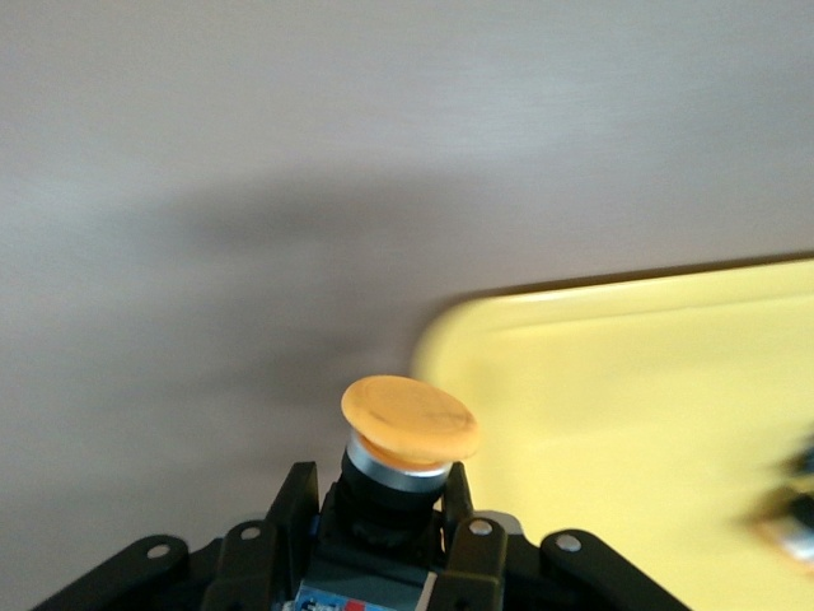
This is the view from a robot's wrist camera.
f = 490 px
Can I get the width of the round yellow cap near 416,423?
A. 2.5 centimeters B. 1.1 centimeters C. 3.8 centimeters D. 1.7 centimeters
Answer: C
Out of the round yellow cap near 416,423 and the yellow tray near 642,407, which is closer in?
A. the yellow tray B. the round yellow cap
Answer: B
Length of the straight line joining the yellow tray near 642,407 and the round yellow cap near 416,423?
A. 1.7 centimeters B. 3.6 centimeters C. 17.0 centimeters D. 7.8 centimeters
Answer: C
